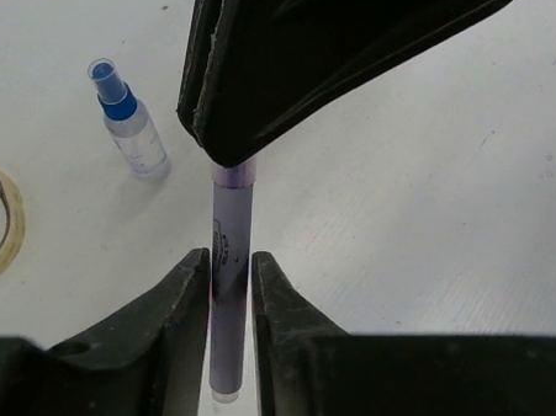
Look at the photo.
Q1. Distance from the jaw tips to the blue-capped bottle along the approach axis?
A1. 17.1 cm

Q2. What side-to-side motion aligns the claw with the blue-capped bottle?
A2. Left 7.7 cm

